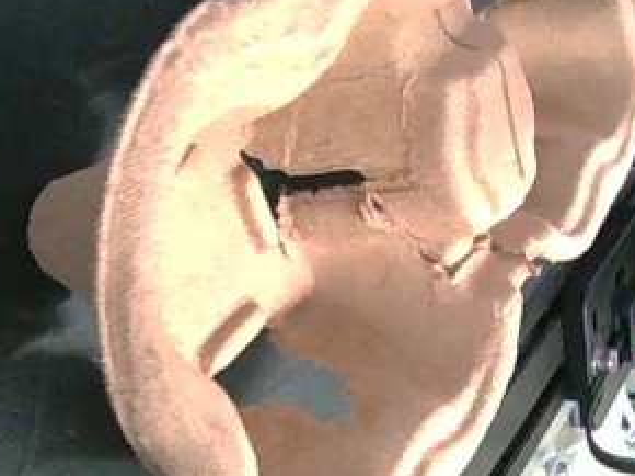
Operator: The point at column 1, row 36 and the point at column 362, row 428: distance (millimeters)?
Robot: 94 millimeters.
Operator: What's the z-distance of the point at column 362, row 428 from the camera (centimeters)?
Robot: 16.4 centimeters.
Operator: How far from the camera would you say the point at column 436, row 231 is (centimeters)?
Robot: 17.9 centimeters.
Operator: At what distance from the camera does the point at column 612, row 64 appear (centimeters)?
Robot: 24.4 centimeters.
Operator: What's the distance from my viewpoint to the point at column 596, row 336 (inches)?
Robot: 13.8 inches.
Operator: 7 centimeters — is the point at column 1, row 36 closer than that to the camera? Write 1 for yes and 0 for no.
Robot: 0
